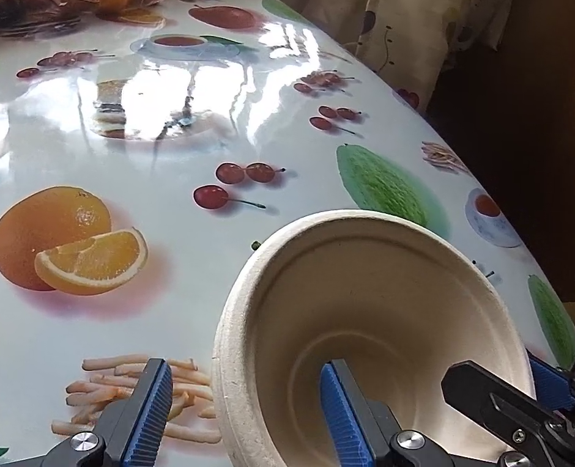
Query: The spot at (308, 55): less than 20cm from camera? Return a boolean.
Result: False
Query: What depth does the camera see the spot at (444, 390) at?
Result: 12.6cm
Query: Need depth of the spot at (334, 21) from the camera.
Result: 69.8cm
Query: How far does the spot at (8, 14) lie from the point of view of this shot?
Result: 27.0cm
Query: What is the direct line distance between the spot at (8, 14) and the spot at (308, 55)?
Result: 33.7cm
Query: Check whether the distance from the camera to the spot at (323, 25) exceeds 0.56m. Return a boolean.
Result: True
